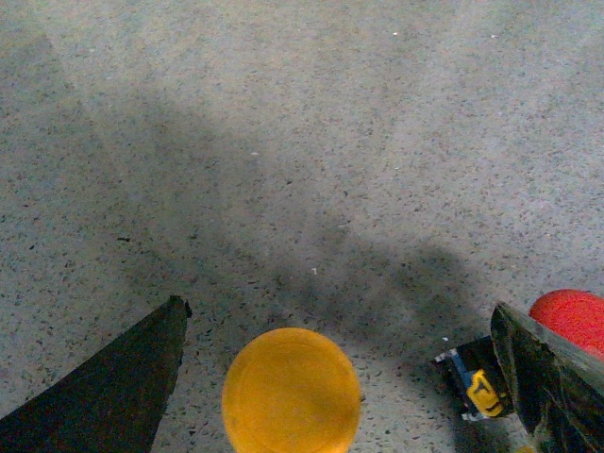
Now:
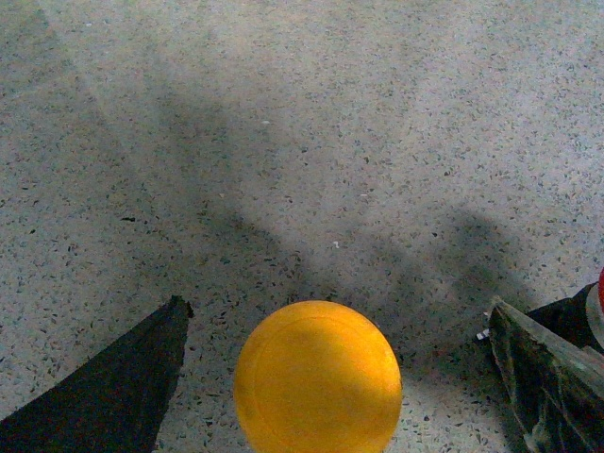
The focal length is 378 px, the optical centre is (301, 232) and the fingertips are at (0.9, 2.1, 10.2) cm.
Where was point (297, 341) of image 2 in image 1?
[277, 362]
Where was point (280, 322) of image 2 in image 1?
[263, 345]
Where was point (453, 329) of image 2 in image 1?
[415, 352]
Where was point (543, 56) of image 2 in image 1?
[507, 105]
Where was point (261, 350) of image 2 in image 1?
[246, 370]
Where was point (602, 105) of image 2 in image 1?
[555, 153]
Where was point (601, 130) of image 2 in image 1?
[553, 176]
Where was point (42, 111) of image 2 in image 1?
[45, 132]
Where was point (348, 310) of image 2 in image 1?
[321, 336]
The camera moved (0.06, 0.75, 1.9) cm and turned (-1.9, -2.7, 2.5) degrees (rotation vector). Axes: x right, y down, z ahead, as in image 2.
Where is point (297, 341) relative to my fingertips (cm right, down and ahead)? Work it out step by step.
Match in image 1: (277, 362)
Lens distortion: small
Without the rotation = (277, 362) rotated by (1.9, 2.7, -2.5) degrees = (300, 348)
Shift in y = 348 - 341 = 7 px, too small to triangulate
Depth by eye ~ 8.3 cm
Right of the camera = (x - centre x) * depth / focal length = (297 - 301) * 8.3 / 378 = -0.1 cm
Down from the camera = (y - centre y) * depth / focal length = (341 - 232) * 8.3 / 378 = 2.4 cm
Offset = (right, down, depth) - fingertips = (-0.1, 2.4, 8.3) - (0.9, 2.1, 10.2) = (-1.0, 0.3, -1.9) cm
Is that point where the fingertips would close? yes
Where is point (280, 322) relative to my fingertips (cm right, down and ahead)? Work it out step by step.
Match in image 1: (263, 345)
Lens distortion: small, but there's too little parallax to triangulate reliably
Depth by eye ~ 8.6 cm
Right of the camera = (x - centre x) * depth / focal length = (280 - 301) * 8.6 / 378 = -0.5 cm
Down from the camera = (y - centre y) * depth / focal length = (322 - 232) * 8.6 / 378 = 2.0 cm
Offset = (right, down, depth) - fingertips = (-0.5, 2.0, 8.6) - (0.9, 2.1, 10.2) = (-1.4, -0.1, -1.6) cm
Is that point where the fingertips would close? yes
